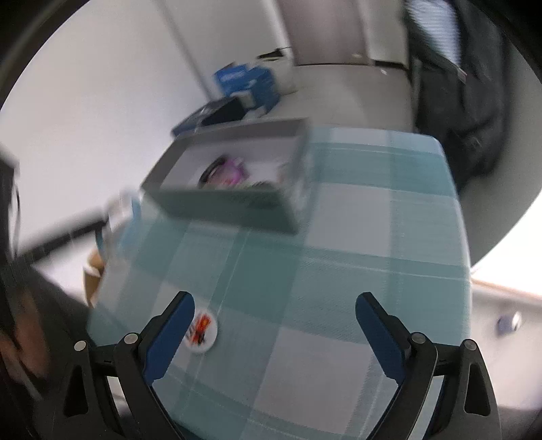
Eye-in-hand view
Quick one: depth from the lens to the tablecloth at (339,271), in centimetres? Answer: Approximately 16.1 centimetres.
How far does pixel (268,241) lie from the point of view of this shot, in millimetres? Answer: Roughly 194 millimetres from the viewpoint.
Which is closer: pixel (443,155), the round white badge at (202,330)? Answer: The nearer one is the round white badge at (202,330).
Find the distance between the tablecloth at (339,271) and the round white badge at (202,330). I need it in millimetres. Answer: roughly 127 millimetres
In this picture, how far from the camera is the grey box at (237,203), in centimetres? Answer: Approximately 17.0 centimetres.
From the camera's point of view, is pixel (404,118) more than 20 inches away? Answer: yes
